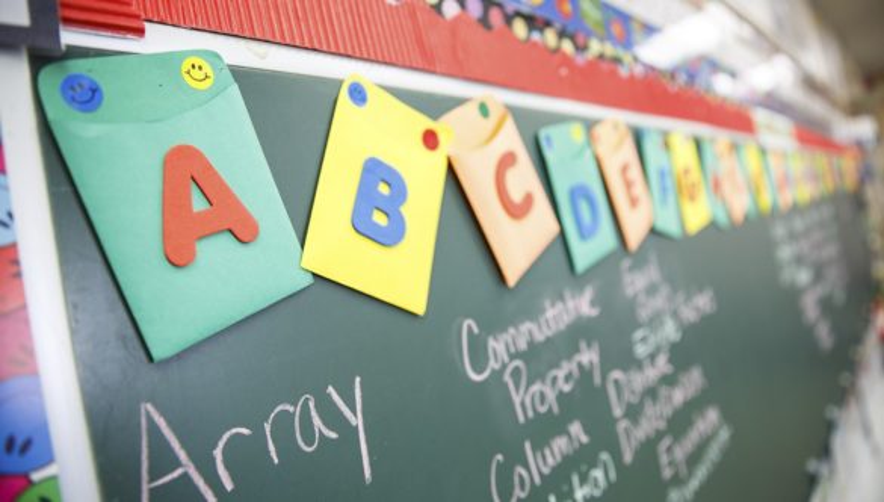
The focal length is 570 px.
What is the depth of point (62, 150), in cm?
23.5
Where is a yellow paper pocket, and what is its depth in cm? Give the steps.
Pixel: (378, 197)
Endpoints: (378, 88), (378, 297)
Size in the image = 297 - 88 = 209 px
Actual size ≈ 12.3 cm
Depth = focal length × actual size / size in the image = 570 × 12.3 / 209 = 33.5 cm
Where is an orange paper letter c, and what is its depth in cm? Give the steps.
Pixel: (503, 192)
Endpoints: (500, 156), (520, 218)
Size in the image = √((520 - 500)² + (218 - 156)²) = 65 px
Actual size ≈ 4.7 cm
Depth = focal length × actual size / size in the image = 570 × 4.7 / 65 = 41.2 cm
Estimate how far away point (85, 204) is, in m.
0.239
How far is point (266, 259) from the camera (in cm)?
28.2
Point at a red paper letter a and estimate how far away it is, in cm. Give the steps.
Pixel: (203, 220)
Endpoints: (179, 145), (207, 235)
Size in the image = √((207 - 179)² + (235 - 145)²) = 94 px
Actual size ≈ 4.3 cm
Depth = focal length × actual size / size in the image = 570 × 4.3 / 94 = 26.1 cm
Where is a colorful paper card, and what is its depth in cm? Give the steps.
Pixel: (176, 189)
Endpoints: (109, 59), (239, 319)
Size in the image = √((239 - 109)² + (319 - 59)²) = 291 px
Actual size ≈ 13.2 cm
Depth = focal length × actual size / size in the image = 570 × 13.2 / 291 = 25.9 cm
